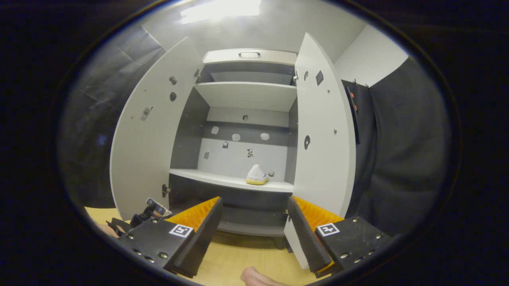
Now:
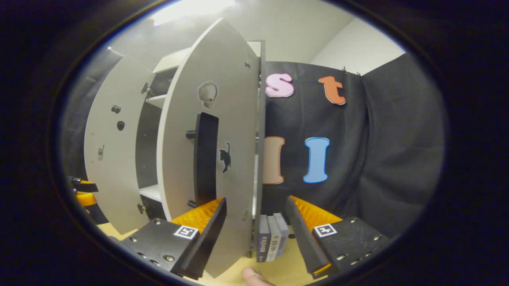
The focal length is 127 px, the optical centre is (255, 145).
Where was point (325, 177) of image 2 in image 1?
hidden
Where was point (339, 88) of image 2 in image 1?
[351, 97]
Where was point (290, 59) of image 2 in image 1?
hidden
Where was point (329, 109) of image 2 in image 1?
hidden
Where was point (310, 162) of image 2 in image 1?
hidden
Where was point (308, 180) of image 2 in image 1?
hidden
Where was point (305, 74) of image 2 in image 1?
hidden
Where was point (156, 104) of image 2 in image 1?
[201, 91]
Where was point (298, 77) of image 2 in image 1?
hidden
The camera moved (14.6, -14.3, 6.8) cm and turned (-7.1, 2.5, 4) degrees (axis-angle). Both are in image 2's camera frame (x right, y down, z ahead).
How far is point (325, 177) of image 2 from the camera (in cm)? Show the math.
Match in image 1: hidden, so can't triangulate
Estimated depth ≈ 70.7 cm
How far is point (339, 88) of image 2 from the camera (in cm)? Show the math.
Match in image 1: (351, 97)
Lens distortion: too large to triangulate
Estimated depth ≈ 70.8 cm
